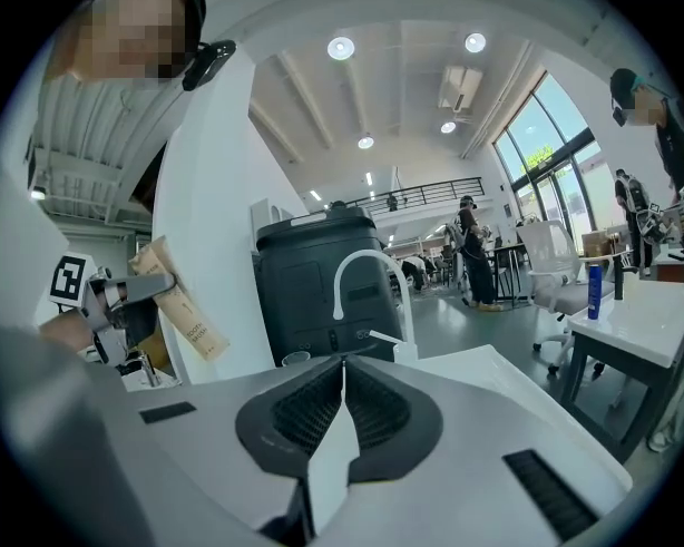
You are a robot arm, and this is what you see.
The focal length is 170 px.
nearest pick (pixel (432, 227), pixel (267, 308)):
pixel (267, 308)
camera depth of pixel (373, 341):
62.6 centimeters
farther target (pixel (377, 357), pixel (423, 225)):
pixel (423, 225)
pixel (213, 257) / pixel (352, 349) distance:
57.6 centimeters
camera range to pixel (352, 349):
62.0 centimeters
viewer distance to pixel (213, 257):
43.1 centimeters
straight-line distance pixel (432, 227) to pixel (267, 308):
606.3 centimeters
